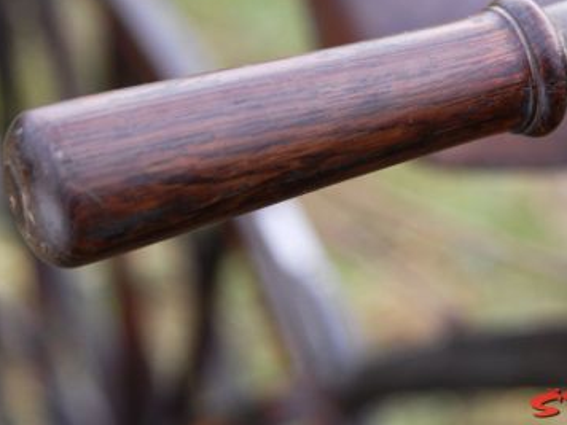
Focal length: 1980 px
(1) Planning a pinch grasp on the wooden handle grip: how wide is it in mm? Roughly is fine. Just the number.
Solution: 27
(2) In this picture, how far from the camera is the wooden handle grip in mm? Roughly is fine. Just the number.
Solution: 395
(3) Length of the wooden handle grip in mm? Roughly is fine. Just the number.
Solution: 114
